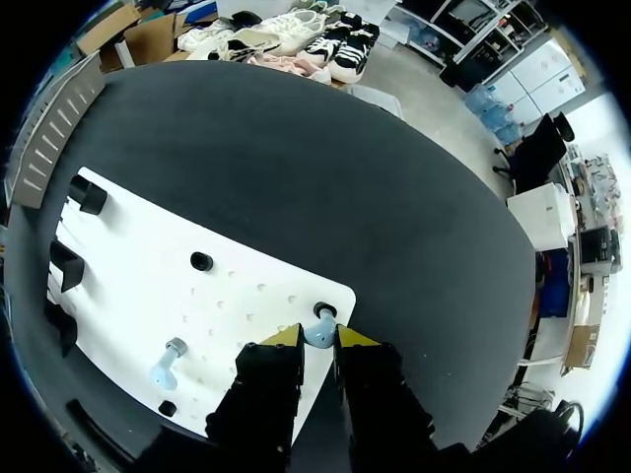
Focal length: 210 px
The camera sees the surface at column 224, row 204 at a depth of 131 millimeters.
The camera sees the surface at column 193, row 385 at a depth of 100 millimeters.
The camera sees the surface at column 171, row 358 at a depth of 84 millimeters.
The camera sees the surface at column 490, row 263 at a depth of 186 millimeters.
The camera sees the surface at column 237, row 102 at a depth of 143 millimeters.
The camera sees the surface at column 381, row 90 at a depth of 1205 millimeters.
